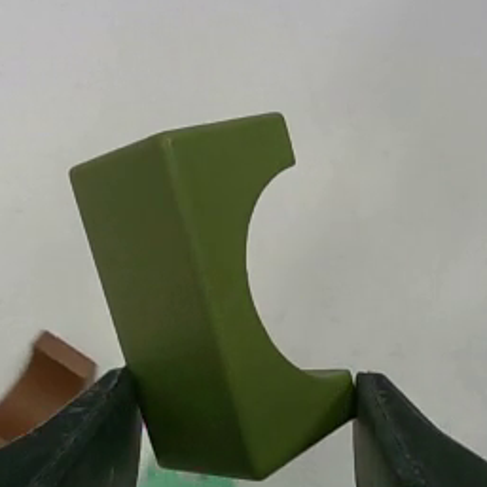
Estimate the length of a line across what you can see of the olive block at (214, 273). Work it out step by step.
True size: about 6.7 cm
Edges: (172, 132), (273, 473)
Size in the image = sqrt((273 - 172)^2 + (473 - 132)^2) = 356 px
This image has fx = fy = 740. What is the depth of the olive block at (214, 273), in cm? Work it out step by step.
Depth = focal length * true size / size in the image = 740 * 6.7 / 356 = 13.9 cm
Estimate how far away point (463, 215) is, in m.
0.47
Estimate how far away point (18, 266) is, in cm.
37.3
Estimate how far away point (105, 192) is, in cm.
14.2
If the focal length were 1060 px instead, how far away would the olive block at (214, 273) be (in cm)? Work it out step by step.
Depth = focal length * true size / size in the image = 1060 * 6.7 / 356 = 19.9 cm
